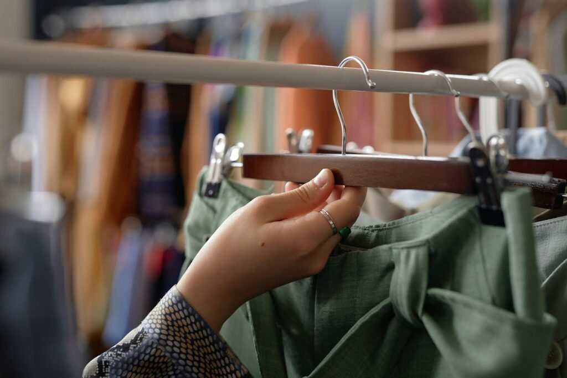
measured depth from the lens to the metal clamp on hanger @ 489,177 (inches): 23.2
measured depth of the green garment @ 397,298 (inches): 25.1
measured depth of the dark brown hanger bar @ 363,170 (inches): 26.1
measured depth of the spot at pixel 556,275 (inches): 26.9
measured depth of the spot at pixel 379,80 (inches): 26.5
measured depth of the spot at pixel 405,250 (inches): 25.1
